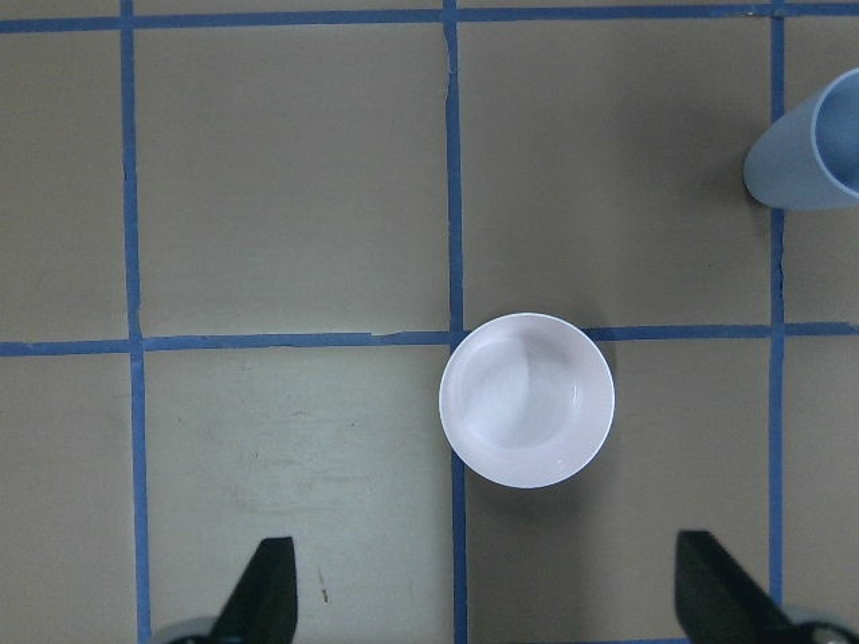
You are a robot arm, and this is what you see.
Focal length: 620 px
[request] From where this photo was taken, how far away is the cup at (800,167)?
[reply] 38.1 cm
[request] Sideways move to line up with the cup at (800,167), please.
[reply] 21.1 cm right
